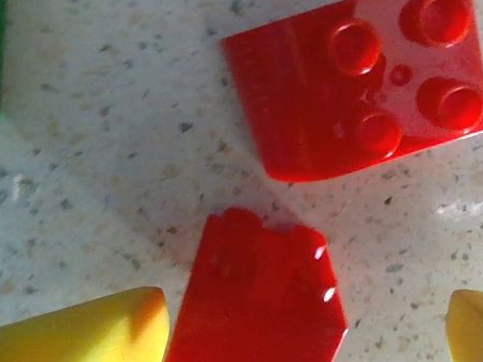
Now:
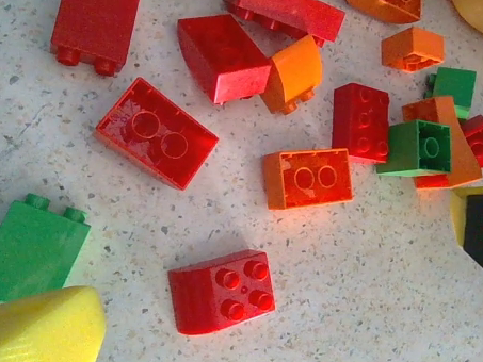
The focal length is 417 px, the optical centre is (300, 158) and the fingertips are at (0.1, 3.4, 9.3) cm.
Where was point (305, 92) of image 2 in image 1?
out of view
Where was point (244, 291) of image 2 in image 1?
[402, 80]
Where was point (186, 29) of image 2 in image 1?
out of view
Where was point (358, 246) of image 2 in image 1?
out of view
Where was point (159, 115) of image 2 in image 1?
out of view
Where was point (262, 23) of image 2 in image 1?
out of view
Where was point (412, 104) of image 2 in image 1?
out of view
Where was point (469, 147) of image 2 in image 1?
out of view
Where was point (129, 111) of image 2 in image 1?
out of view
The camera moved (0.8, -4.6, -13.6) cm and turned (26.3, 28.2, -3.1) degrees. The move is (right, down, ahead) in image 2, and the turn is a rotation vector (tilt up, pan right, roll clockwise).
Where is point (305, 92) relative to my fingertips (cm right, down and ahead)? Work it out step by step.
Same point in image 1: out of view, so can't triangulate
Estimated depth ≈ 24.5 cm
Right of the camera = (x - centre x) * depth / focal length = (305 - 300) * 24.5 / 417 = 0.3 cm
Down from the camera = (y - centre y) * depth / focal length = (92 - 158) * 24.5 / 417 = -3.9 cm
From the fingertips = (right, down, depth) - fingertips = (0.3, -3.9, 24.5) - (0.1, 3.4, 9.3) = (0.2, -7.3, 15.2) cm
Is that point where the fingertips would close? no
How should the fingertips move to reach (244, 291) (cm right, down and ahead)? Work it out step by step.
Same point in image 1: (402, 80)
Lens distortion: small
Without the rotation = (402, 80) rotated by (-26.3, -28.2, 3.1) degrees = (187, 279)
Shift in x = 187 - 244 = -57 px
Pixels from centre = 187 - 300 = -113 px
Depth = (focal length * move right - pixels from centre * move ahead) / shift = (417 * 0.8 - (-113) * (-13.6)) / (-57) = (333.6 - 1536.8) / (-57) = -1203.2 / (-57) = 21.1 cm
Right of the camera = (x - centre x) * depth / focal length = (244 - 300) * 21.1 / 417 = -2.8 cm
Down from the camera = (y - centre y) * depth / focal length = (291 - 158) * 21.1 / 417 = 6.7 cm
From the fingertips = (right, down, depth) - fingertips = (-2.8, 6.7, 21.1) - (0.1, 3.4, 9.3) = (-2.9, 3.3, 11.8) cm
Is that point where the fingertips would close? no
